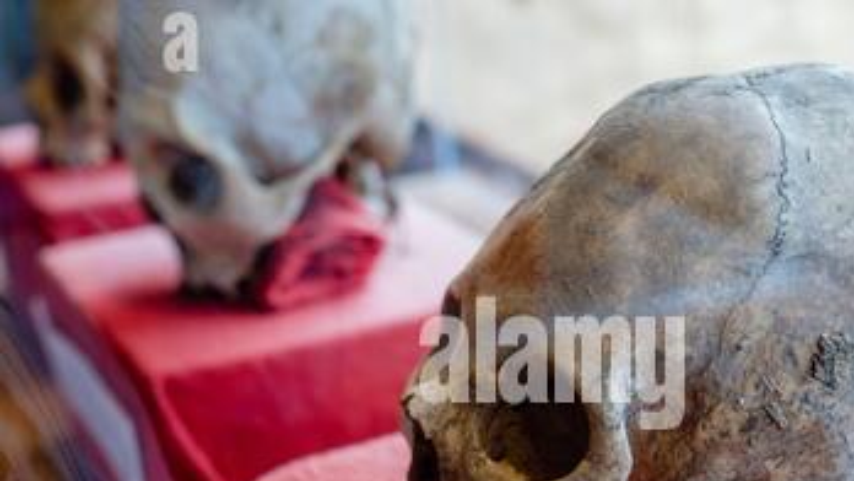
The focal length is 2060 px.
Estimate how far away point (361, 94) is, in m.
0.997
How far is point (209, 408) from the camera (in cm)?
96.2
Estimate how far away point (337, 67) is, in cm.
97.6
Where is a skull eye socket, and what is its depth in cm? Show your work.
Location: (538, 438)
Endpoints: (482, 435), (590, 442)
Span in the image = √((590 - 482)² + (442 - 435)²) = 108 px
Actual span ≈ 3.7 cm
Distance from the camera = focal length · actual span / span in the image = 2060 · 3.7 / 108 = 70.6 cm
